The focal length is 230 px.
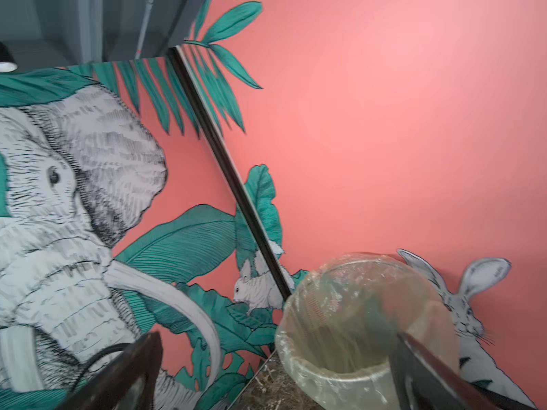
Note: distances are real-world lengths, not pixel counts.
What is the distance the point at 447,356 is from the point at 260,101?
58.0 cm

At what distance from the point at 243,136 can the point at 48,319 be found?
2.001ft

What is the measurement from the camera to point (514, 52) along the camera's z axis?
276 mm

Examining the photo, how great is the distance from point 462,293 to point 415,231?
0.134 metres

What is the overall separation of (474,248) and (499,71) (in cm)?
25.0

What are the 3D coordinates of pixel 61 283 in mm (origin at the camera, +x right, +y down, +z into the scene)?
(-471, 164, 505)

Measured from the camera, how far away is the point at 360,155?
18.21 inches

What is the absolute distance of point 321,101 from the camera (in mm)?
476

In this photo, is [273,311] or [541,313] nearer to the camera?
[541,313]

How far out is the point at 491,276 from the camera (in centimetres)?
38.2

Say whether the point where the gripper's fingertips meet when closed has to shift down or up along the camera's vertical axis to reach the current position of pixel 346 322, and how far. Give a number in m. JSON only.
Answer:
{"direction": "down", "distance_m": 0.198}

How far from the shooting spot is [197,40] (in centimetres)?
65.3

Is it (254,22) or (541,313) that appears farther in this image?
(254,22)

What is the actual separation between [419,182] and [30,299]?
0.801 m

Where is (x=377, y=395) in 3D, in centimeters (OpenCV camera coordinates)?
(13.1, 22.6, 28.3)

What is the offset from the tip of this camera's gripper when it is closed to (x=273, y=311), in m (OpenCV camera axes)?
(0.000, 0.320, 0.753)

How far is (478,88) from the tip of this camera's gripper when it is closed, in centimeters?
39.9

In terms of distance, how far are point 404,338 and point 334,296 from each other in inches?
18.30

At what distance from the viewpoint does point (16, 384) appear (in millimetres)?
450

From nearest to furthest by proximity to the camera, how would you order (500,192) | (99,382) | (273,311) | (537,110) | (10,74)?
1. (99,382)
2. (537,110)
3. (500,192)
4. (10,74)
5. (273,311)

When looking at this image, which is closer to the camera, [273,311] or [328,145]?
[328,145]

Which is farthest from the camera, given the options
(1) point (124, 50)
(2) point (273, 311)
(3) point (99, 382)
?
(2) point (273, 311)

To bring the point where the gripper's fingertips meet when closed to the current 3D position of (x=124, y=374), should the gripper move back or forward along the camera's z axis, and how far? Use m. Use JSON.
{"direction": "back", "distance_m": 0.023}

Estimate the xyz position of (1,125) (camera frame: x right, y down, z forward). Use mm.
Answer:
(-557, -153, 476)

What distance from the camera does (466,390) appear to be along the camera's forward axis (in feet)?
0.198

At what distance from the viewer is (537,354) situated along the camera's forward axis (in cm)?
37.7

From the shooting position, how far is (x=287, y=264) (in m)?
0.807
